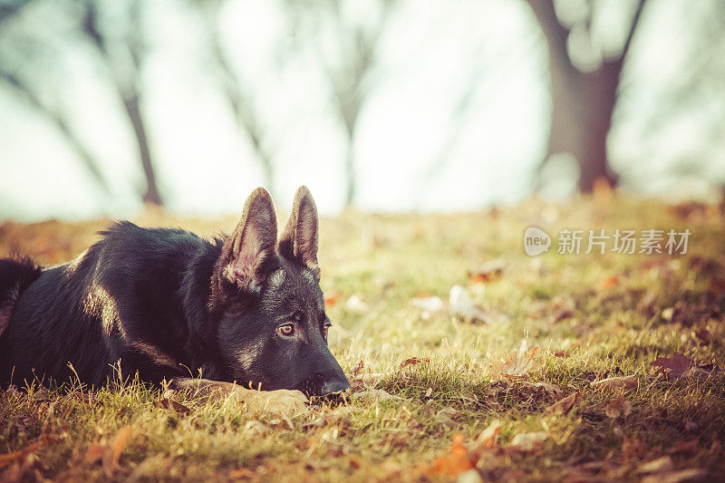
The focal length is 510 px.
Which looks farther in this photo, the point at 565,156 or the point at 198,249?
the point at 565,156

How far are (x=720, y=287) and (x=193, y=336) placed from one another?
20.9 ft

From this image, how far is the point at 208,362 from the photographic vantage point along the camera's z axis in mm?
3348

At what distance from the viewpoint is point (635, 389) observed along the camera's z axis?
3352 millimetres

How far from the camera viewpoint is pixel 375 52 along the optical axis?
20.2 m

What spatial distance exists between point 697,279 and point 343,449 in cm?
612

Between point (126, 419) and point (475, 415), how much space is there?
1.94 meters

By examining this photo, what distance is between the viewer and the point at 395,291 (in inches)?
249

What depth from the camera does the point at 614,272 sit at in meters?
7.04

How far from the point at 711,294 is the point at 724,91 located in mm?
14728

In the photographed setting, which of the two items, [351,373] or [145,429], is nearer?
[145,429]

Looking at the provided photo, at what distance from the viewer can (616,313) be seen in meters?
5.64

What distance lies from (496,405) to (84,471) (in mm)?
2214

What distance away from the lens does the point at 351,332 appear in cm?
509

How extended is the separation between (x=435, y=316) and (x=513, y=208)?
5754 mm

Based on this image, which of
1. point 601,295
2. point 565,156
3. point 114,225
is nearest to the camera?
point 114,225

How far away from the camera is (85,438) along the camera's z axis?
2617 millimetres

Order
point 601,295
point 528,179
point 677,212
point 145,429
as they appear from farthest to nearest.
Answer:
point 528,179 > point 677,212 > point 601,295 > point 145,429

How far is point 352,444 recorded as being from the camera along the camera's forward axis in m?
2.63

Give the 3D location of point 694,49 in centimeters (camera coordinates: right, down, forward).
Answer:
(1117, -646, 1706)

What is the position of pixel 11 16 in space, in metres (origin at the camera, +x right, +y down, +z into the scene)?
(-10.53, -6.74, 15.21)

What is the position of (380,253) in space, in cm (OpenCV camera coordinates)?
(28, 19, 798)

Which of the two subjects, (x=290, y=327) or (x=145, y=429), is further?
(x=290, y=327)
